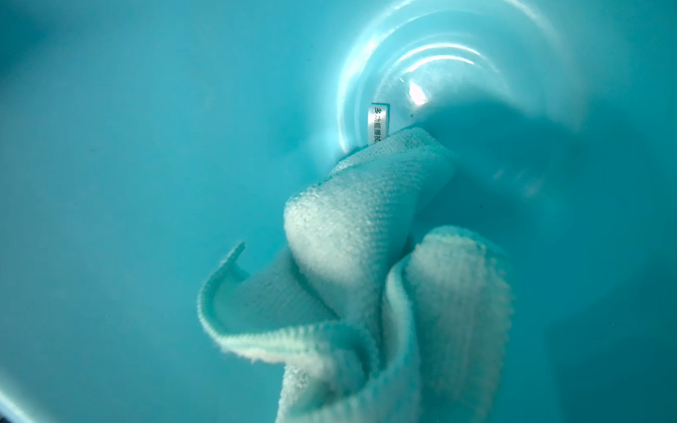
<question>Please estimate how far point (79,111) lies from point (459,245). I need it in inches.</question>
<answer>4.8 in.</answer>
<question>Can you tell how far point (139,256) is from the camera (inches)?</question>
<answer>4.0 in.</answer>
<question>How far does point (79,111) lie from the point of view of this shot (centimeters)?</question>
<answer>9.3 cm.</answer>
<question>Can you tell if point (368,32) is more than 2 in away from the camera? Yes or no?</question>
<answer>Yes.</answer>
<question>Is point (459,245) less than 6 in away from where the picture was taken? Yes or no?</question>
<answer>Yes.</answer>
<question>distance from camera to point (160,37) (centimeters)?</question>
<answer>8.9 cm.</answer>
